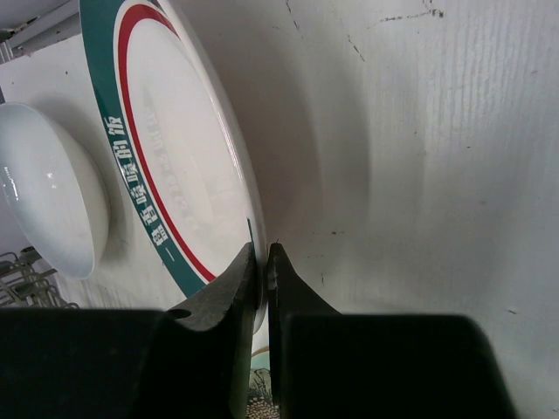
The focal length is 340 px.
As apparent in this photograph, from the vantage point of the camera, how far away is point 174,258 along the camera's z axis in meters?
0.25

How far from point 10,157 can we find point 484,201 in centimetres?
55.7

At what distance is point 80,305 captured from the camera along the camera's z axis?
0.54 meters

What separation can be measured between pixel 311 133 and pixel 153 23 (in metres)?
0.10

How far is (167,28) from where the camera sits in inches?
6.79

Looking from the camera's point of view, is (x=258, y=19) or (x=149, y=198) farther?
(x=149, y=198)

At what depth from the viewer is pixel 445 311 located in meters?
0.14

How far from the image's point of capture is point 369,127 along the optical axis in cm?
13.6

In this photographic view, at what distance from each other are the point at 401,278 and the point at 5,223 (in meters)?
0.62

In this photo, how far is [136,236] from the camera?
0.32 metres

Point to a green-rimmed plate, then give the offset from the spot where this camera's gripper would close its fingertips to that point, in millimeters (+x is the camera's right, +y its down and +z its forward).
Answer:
[167,167], offset (-69, -48, 80)

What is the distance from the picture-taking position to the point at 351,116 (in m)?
0.14

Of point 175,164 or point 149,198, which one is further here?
point 149,198

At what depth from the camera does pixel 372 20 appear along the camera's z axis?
123 millimetres

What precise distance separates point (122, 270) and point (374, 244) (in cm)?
31.1

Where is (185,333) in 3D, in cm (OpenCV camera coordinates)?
(-1.2, 1.5, 4.2)

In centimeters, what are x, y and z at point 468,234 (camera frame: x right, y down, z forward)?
(6.9, 0.7, 12.4)
